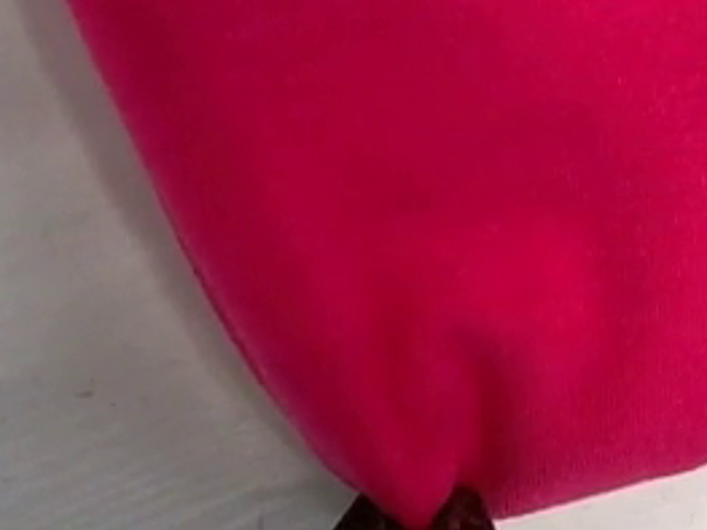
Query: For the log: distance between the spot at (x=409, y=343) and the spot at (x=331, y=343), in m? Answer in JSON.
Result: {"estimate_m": 0.010}
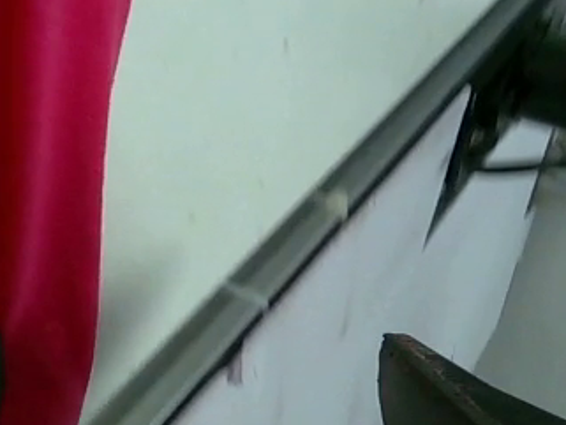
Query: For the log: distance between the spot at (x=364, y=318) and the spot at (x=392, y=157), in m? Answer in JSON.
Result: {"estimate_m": 0.106}
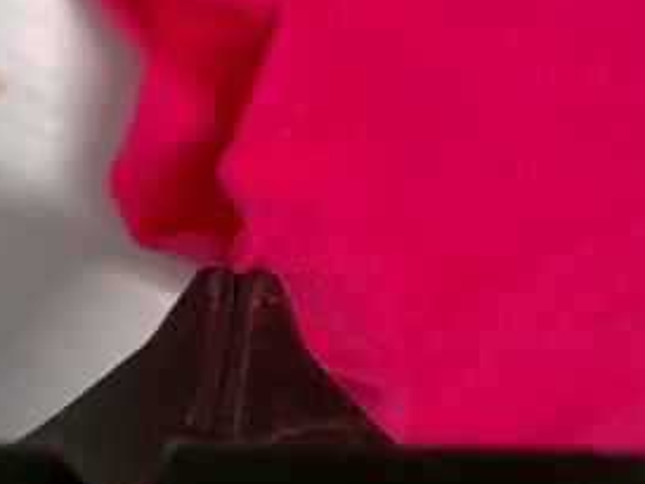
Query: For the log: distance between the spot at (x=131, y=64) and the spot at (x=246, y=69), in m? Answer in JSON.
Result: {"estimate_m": 0.023}
